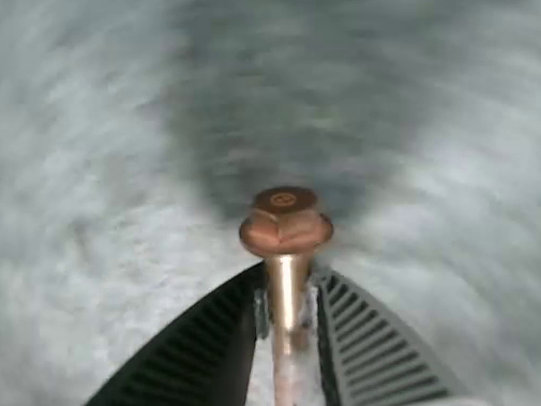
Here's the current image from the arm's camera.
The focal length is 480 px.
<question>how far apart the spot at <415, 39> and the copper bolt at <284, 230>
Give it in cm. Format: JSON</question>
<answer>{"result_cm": 5.3}</answer>
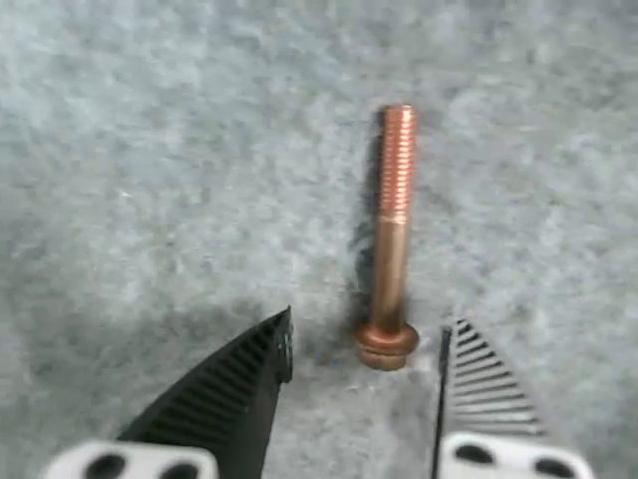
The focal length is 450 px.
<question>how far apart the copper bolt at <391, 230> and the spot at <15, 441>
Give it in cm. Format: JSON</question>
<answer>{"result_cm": 17.5}</answer>
